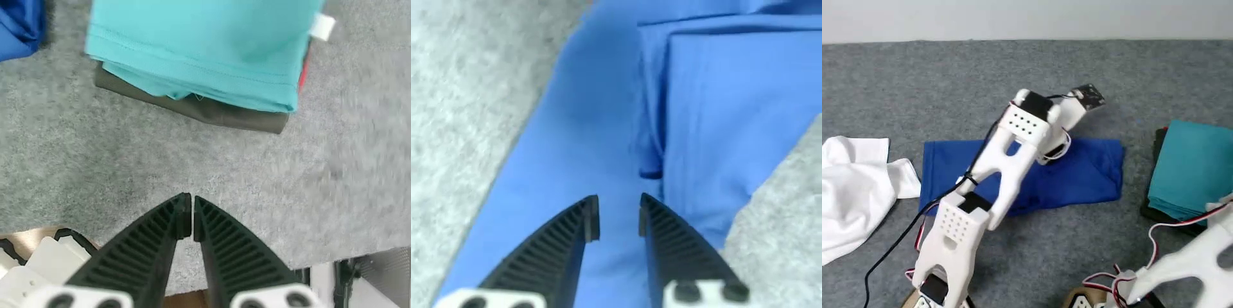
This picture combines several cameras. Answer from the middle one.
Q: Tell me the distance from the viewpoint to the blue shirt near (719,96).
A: About 14.4 cm from the camera.
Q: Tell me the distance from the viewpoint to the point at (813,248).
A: About 18.7 cm from the camera.
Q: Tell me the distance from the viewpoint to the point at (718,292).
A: About 7.4 cm from the camera.
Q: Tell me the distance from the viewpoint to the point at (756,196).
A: About 17.9 cm from the camera.
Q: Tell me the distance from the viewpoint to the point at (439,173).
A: About 18.6 cm from the camera.
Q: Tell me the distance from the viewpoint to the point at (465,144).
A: About 18.0 cm from the camera.
